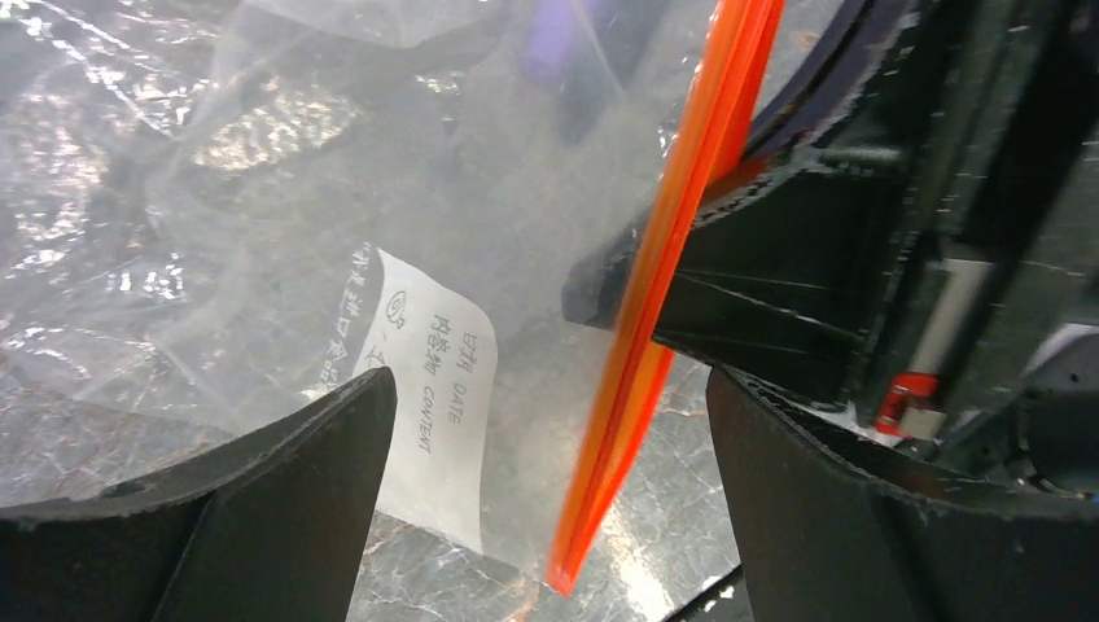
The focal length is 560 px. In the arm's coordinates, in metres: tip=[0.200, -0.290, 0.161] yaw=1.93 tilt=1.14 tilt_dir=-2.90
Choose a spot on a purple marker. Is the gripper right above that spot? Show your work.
Purple marker: at (555, 38)
Going straight down, the gripper lands at: (484, 418)
Gap right in the image ≈ 0.036 m
Gap up in the image ≈ 0.231 m
Image right, in the arm's axes = (cos(yaw), sin(yaw)) = (cos(1.93), sin(1.93)) = (-0.352, 0.936)
Image up, in the arm's axes = (-sin(yaw), cos(yaw)) = (-0.936, -0.352)
Move = gap right × image right + gap up × image up = 0.036 × (-0.352, 0.936) + 0.231 × (-0.936, -0.352) = (-0.229, -0.048) m
Target = tip + move = (0.200, -0.290) + (-0.229, -0.048) = (-0.029, -0.338) m
Distance to move = √((-0.229)² + (-0.048)²) = 0.234 m
Lined up (within 0.02 m)? 0.234 ≥ 0.02, so no
